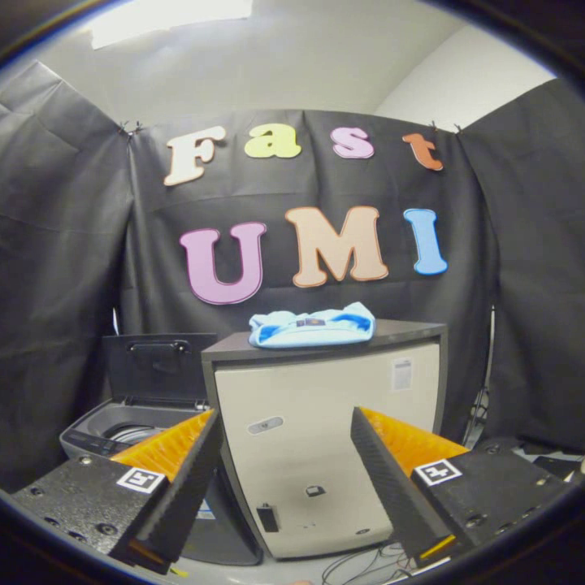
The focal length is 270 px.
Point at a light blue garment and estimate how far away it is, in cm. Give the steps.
Position in the image: (327, 327)
Opposite edges: (251, 334), (374, 320)
Apparent span = sqrt((374 - 251)**2 + (334 - 320)**2) = 124 px
Actual span ~ 17.8 cm
Depth = focal length * actual span / apparent span = 270 * 17.8 / 124 = 38.8 cm
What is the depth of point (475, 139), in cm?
81.3
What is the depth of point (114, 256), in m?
0.78
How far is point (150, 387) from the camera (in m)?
0.62
